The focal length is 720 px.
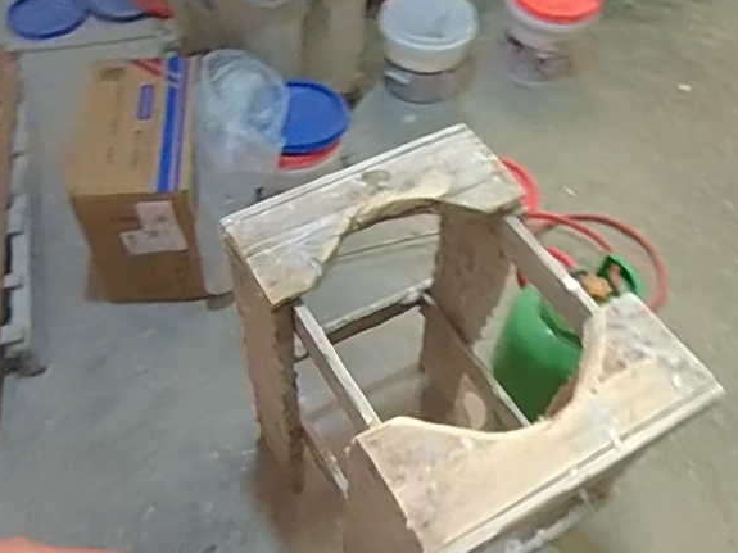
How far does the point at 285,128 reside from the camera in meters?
1.733

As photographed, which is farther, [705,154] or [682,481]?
[705,154]

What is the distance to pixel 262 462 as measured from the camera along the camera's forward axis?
156.0 cm

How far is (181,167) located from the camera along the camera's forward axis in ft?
5.068

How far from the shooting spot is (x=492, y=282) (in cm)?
125.7

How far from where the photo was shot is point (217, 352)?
1.692m

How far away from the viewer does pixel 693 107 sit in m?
2.372

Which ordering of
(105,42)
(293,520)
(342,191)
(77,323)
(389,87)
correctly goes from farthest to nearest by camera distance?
(105,42) → (389,87) → (77,323) → (293,520) → (342,191)

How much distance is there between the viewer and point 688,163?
2.211 metres

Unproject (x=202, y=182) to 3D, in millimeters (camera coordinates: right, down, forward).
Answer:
(-369, -207, 1569)

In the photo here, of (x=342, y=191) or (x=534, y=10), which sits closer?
(x=342, y=191)

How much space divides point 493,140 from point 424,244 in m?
0.465

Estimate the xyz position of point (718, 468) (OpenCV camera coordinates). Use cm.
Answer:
(77.7, 42.9, 162.5)

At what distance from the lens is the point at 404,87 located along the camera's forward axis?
2.167m

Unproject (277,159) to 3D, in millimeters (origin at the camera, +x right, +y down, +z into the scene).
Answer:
(-213, -273, 1666)

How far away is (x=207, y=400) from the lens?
5.326 feet

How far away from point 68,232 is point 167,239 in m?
0.313

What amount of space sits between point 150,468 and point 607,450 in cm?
106.5

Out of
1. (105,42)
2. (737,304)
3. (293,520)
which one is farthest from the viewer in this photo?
(105,42)

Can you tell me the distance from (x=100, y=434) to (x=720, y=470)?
4.557ft

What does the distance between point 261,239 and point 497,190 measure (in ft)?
1.158

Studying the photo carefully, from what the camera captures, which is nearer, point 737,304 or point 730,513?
point 730,513

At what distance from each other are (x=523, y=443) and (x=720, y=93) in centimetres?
204.6
